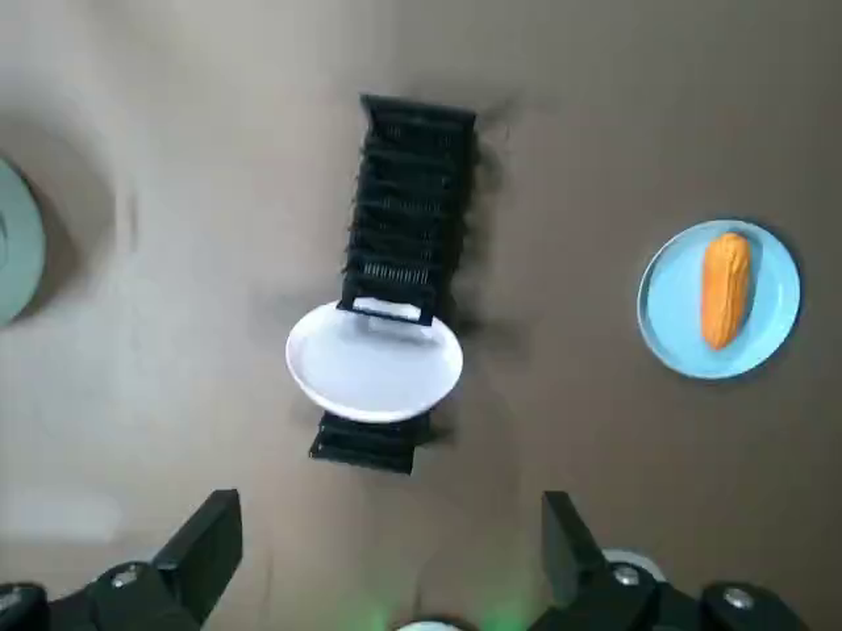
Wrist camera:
How much is the width of the blue plate at (671, 285)?
=> roughly 18 cm
